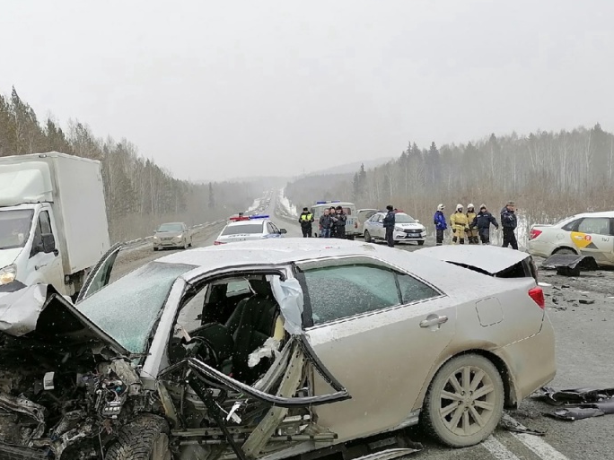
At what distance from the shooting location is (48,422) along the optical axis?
3.06 meters

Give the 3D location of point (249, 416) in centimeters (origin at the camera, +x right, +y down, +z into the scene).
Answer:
(-34, 110, 338)

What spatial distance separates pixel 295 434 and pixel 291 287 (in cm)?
91

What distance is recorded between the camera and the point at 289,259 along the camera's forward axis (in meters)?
4.03

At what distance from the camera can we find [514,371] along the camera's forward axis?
4433 millimetres

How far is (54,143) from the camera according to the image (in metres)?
66.7

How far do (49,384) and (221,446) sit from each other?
3.41 feet

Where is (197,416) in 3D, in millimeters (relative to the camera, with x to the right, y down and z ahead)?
(-636, 1082, 3293)

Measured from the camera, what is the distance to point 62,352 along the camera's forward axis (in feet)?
11.0

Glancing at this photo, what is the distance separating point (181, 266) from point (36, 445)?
154cm

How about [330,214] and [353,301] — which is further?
[330,214]

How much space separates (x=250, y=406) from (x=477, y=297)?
1.94 m

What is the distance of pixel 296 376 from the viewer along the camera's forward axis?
3.48 meters

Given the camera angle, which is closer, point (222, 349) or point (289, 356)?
point (289, 356)

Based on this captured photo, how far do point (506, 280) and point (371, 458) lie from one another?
1834 mm

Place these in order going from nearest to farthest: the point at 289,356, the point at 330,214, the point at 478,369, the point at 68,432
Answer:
the point at 68,432
the point at 289,356
the point at 478,369
the point at 330,214

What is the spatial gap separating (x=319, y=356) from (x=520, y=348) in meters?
1.78

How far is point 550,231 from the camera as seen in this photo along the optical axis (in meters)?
16.4

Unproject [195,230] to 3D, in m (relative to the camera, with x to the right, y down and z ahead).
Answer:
(-11.89, 0.13, 61.50)

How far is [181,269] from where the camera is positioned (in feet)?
13.1

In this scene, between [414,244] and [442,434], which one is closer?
[442,434]

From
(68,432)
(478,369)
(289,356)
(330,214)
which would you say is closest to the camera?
(68,432)

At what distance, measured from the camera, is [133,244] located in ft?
138
